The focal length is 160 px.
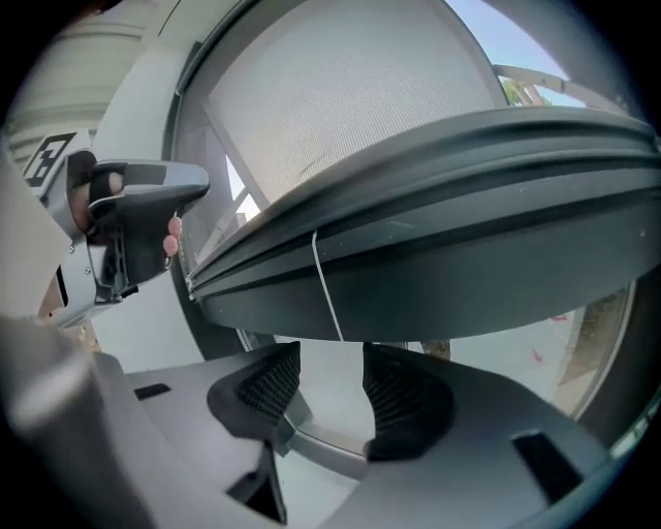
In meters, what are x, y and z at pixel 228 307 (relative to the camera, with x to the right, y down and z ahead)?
(-0.169, 0.069, 0.231)

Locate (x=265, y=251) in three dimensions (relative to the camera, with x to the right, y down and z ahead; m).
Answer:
(-0.057, -0.013, 0.134)

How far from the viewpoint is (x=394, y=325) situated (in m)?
0.10

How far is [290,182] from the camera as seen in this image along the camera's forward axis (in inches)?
18.33

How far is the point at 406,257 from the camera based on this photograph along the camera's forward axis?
89 mm

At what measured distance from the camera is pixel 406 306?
0.314ft

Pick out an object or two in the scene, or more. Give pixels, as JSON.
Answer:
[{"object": "thin white cord", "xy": [327, 297]}]

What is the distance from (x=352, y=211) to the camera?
88mm

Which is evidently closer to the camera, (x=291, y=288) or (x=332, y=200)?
(x=332, y=200)

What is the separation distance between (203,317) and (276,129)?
0.58 metres

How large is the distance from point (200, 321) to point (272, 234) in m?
0.40

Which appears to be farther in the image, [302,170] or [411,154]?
[302,170]

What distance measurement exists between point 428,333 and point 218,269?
0.811 ft

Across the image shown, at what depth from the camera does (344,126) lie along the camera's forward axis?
32.9cm

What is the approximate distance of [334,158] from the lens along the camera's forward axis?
386 mm

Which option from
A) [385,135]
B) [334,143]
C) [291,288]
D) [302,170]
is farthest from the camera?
[302,170]

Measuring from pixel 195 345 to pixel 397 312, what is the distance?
490mm

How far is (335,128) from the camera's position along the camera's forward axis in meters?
0.34
